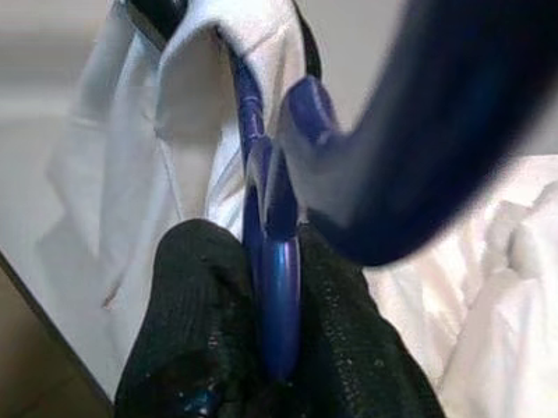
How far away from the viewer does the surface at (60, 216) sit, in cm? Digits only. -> 30.0
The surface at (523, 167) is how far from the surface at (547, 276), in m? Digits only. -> 0.122
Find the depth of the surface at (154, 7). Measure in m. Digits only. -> 0.147
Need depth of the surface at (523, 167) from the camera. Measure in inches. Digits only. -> 15.6
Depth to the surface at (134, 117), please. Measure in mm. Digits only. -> 185
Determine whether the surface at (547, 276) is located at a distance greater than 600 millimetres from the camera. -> no
